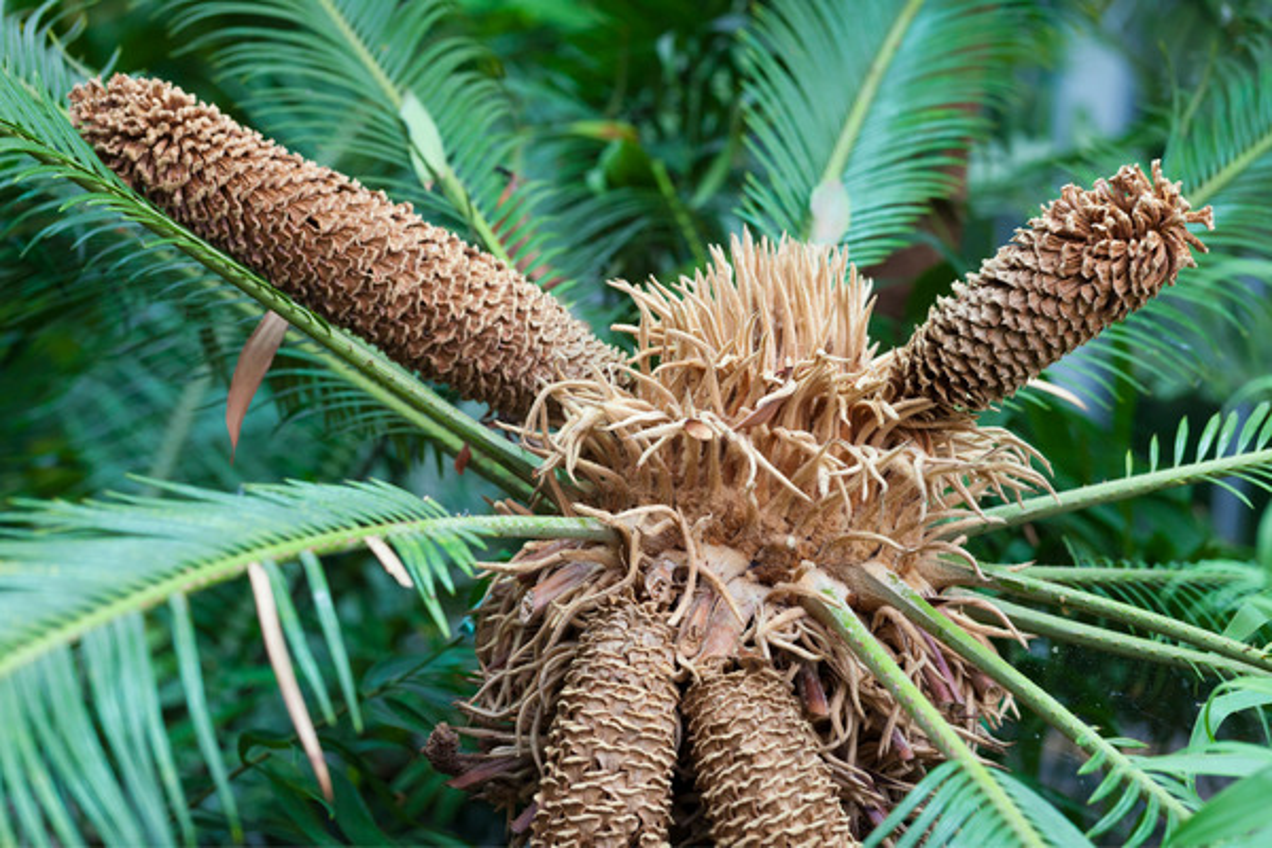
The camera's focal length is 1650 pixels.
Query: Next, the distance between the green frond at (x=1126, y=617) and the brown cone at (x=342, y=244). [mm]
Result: 557
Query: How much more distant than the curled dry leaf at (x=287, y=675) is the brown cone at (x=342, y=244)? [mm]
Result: 239
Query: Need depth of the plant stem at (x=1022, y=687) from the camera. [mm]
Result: 969
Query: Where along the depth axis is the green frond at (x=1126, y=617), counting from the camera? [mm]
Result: 1063
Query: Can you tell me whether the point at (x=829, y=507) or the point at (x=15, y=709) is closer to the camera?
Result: point at (x=15, y=709)
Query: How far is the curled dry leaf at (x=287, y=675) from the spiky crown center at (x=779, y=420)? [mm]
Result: 378
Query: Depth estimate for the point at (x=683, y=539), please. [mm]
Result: 1027
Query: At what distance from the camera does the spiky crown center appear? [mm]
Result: 1048
